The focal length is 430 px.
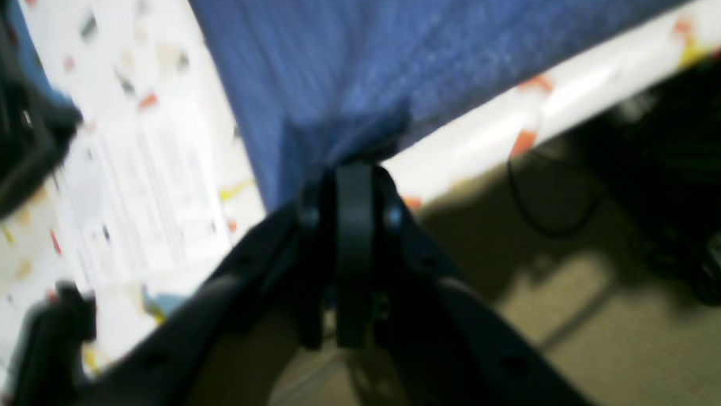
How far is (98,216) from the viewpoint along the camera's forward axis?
202 mm

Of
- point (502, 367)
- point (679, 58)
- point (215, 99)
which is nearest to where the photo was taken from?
point (502, 367)

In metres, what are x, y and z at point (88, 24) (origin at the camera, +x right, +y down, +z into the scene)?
(-0.122, -0.080, 0.191)

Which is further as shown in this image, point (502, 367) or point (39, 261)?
point (39, 261)

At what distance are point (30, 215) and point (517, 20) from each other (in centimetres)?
24.2

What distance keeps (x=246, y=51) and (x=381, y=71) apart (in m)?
0.055

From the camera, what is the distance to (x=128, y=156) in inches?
7.64

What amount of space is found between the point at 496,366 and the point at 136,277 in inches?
7.39

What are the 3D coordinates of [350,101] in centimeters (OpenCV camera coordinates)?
(-0.4, -3.8, 16.6)

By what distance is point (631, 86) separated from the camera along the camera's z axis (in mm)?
134

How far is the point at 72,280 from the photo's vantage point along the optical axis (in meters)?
0.210

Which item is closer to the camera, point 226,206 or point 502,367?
point 502,367

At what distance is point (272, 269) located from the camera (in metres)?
0.086

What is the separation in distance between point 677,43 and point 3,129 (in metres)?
0.233

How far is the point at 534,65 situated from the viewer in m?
0.152

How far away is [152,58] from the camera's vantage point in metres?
0.185

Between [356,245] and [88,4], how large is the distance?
0.182m

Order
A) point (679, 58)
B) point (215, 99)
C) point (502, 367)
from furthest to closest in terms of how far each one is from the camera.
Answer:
point (215, 99), point (679, 58), point (502, 367)

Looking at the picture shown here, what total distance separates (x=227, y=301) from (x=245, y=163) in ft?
0.372

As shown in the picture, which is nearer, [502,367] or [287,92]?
[502,367]

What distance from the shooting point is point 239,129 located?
0.178 m

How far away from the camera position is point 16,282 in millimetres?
221

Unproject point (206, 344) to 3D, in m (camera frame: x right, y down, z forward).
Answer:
(-0.023, 0.022, 0.063)
